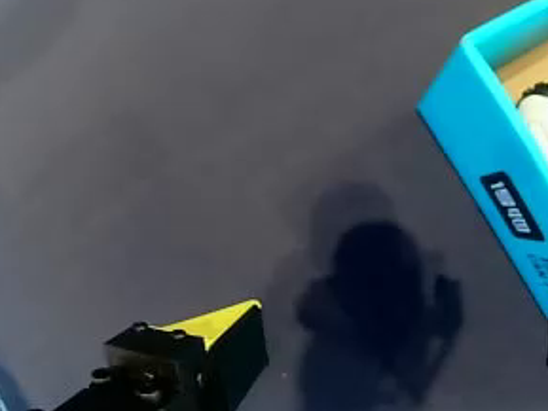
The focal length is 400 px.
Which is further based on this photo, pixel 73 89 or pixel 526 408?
pixel 73 89

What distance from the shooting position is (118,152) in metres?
0.372

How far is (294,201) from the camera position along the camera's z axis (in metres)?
0.339

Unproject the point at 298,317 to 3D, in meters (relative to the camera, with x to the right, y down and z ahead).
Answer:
(0.017, 0.096, 0.337)

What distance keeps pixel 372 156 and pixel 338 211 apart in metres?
0.055

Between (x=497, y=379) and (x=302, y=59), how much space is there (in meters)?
0.346

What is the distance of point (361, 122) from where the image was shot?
1.080 feet

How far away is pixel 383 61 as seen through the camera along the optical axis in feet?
1.070

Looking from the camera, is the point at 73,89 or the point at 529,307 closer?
the point at 529,307

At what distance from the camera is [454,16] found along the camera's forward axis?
0.314 metres

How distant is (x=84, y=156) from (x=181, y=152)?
116mm

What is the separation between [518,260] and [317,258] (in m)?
0.170

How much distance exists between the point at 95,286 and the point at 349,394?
264mm

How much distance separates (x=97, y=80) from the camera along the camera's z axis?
0.381 m

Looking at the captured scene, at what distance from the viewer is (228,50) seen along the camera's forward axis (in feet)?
1.161

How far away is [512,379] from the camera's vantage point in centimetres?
30.0

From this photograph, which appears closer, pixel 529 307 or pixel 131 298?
pixel 529 307

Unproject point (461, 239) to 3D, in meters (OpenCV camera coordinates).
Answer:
(0.157, 0.031, 0.311)

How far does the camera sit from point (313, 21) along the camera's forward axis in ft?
1.112

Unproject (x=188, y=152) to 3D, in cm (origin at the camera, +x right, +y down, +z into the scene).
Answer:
(-7.9, -4.5, 35.8)
